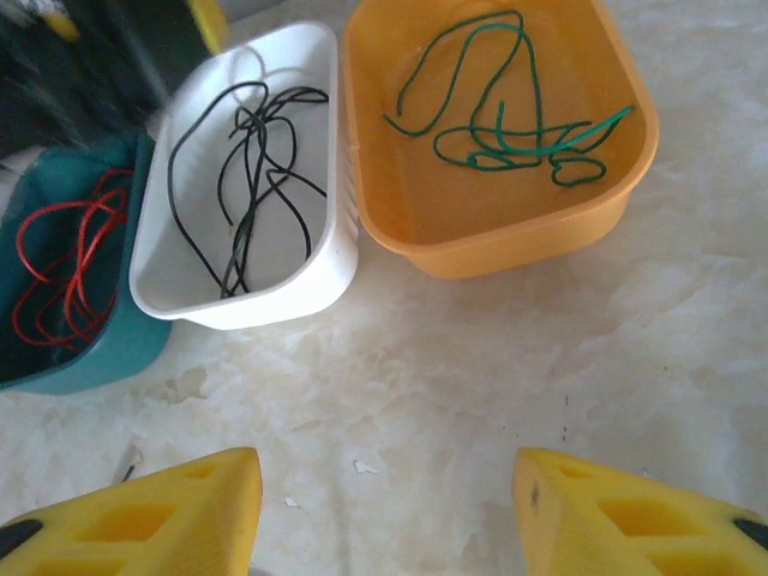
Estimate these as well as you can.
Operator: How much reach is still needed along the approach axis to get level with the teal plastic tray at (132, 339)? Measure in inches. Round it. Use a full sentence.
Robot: The along-axis distance from the fingertips to the teal plastic tray at (132, 339) works out to 9 in.
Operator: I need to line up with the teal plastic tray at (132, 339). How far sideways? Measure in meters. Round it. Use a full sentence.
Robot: The lateral offset of the teal plastic tray at (132, 339) from the gripper fingertips is 0.18 m left.
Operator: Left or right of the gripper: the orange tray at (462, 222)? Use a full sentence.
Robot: To grasp the orange tray at (462, 222), the jaws have to slide right.
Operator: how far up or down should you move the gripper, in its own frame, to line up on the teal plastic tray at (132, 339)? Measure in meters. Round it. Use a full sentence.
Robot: For the arm to point straight at the teal plastic tray at (132, 339), its up/down shift in the tool frame is 0.11 m down.
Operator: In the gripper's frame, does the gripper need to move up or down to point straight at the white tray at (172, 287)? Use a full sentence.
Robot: In the gripper's frame, pointing straight at the white tray at (172, 287) requires the gripper to move down.
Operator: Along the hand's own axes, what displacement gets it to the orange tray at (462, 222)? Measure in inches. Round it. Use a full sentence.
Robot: In the end effector's own frame, reaching the orange tray at (462, 222) takes a move of 2 in right, 1 in down and 9 in forward.
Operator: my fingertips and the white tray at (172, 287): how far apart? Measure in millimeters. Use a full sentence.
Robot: The white tray at (172, 287) lies roughly 309 mm from the fingertips.
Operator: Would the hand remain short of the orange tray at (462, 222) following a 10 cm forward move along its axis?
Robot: yes
